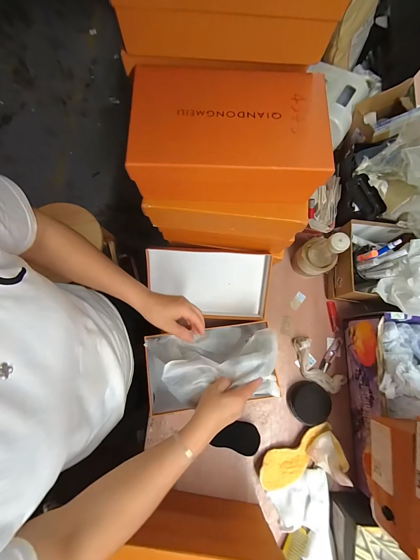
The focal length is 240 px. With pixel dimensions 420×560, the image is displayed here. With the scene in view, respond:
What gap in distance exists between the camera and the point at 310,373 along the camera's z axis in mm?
592

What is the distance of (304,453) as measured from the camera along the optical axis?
0.561 m

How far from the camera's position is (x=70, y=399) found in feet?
0.921

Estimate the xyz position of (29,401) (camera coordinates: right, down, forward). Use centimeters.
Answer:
(-16.8, 11.4, 22.4)

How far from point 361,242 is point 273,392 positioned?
1.414 feet

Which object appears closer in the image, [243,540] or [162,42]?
[162,42]

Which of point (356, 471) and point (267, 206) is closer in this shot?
point (267, 206)

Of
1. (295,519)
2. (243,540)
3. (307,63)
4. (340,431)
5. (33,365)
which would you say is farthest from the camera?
(340,431)

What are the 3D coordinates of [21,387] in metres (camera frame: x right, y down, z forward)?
(-0.173, 0.099, 0.220)

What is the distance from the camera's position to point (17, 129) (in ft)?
4.729

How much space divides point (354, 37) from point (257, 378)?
0.921 meters

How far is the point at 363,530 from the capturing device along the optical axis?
52.9cm

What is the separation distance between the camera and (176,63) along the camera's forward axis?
362 millimetres

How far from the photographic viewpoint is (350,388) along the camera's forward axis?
23.18 inches

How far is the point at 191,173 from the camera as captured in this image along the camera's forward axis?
342 millimetres

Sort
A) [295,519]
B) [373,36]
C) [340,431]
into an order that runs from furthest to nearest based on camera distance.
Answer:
[373,36] > [340,431] > [295,519]

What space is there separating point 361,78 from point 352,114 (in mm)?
138

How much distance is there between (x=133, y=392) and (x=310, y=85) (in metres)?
0.877

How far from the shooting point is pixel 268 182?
0.364 m

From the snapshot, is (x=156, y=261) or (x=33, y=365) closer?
(x=33, y=365)

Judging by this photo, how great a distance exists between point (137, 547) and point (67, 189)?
5.295ft

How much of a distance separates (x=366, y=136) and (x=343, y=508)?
2.911 ft

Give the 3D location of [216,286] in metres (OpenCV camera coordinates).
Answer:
(0.018, 0.018, 0.612)
